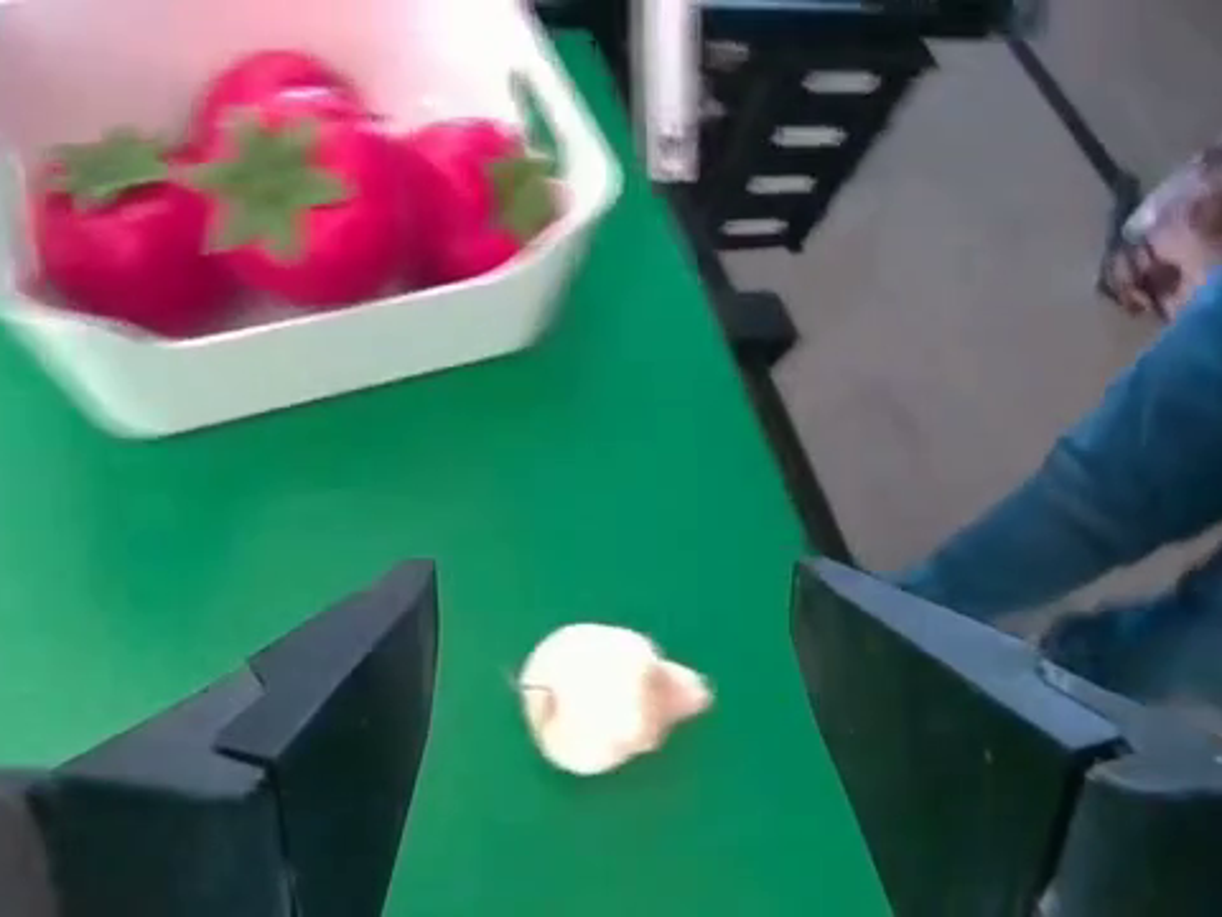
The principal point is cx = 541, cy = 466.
Could you estimate the x, y, z coordinates of the small white garlic-like bulb relative to the camera? I'd like them in cm, and the axes are x right, y up, z forward.
[1.9, -6.6, 24.4]
